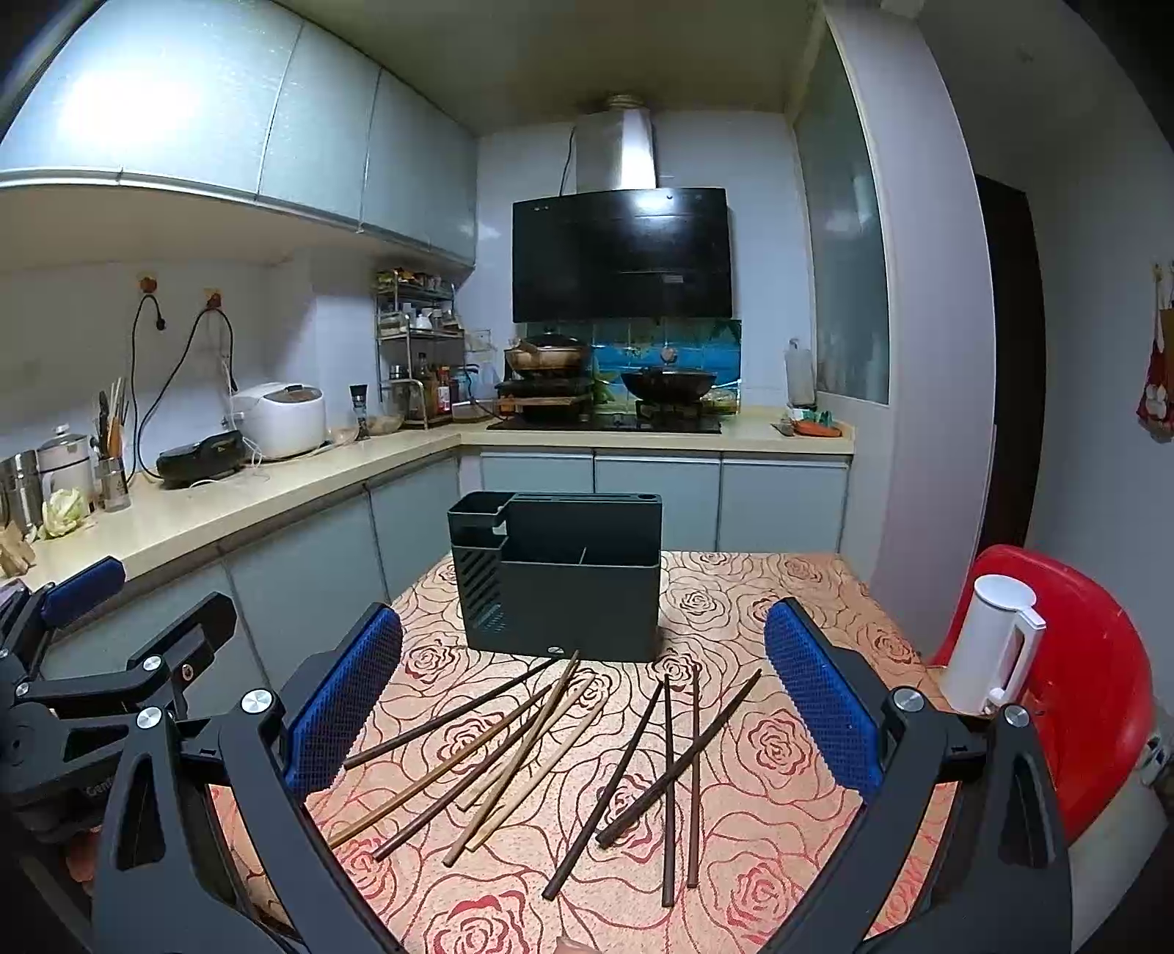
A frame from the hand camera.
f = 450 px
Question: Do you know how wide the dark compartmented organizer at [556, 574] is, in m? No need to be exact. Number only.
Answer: 0.21

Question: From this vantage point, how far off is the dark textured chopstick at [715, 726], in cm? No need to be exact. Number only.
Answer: 34

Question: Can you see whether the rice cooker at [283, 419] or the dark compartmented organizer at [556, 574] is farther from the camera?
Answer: rice cooker

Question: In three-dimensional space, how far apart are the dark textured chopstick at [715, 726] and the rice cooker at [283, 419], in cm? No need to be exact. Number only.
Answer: 121

